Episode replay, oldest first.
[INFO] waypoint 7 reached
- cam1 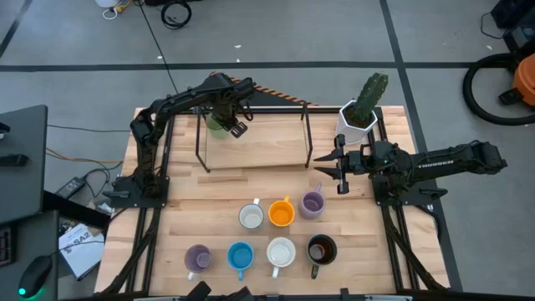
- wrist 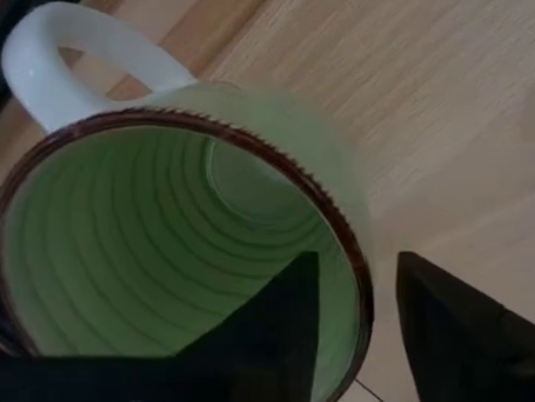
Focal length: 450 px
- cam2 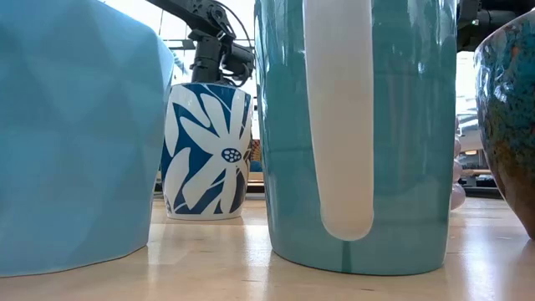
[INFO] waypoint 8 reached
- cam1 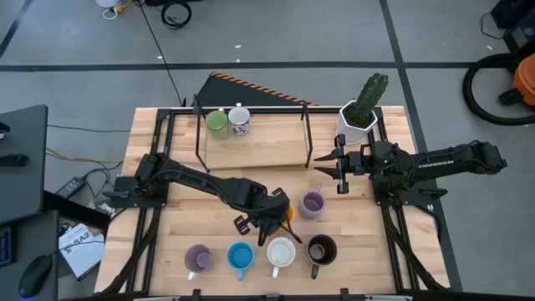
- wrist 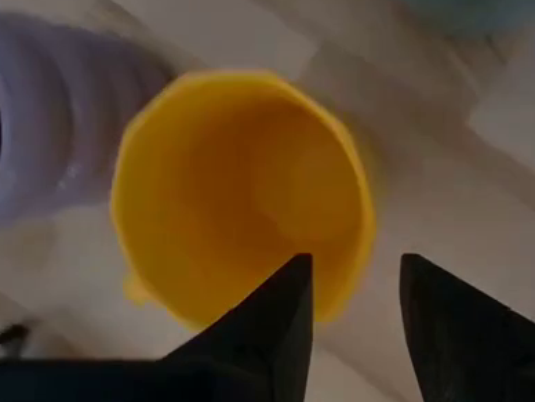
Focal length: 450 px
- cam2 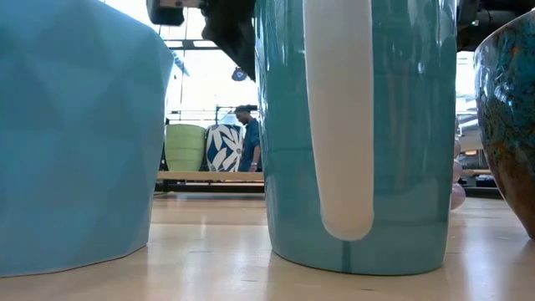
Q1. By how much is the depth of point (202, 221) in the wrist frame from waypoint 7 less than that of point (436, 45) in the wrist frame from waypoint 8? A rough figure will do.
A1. 0.03 meters

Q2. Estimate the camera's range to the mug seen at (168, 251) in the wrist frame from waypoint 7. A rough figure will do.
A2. 0.15 meters

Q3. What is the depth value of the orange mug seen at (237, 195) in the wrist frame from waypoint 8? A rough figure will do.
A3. 0.22 meters

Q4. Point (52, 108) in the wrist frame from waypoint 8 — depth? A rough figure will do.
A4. 0.17 meters

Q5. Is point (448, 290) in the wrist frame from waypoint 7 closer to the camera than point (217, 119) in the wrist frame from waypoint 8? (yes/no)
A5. Yes

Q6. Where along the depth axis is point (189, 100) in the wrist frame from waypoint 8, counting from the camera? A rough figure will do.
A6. 0.15 meters

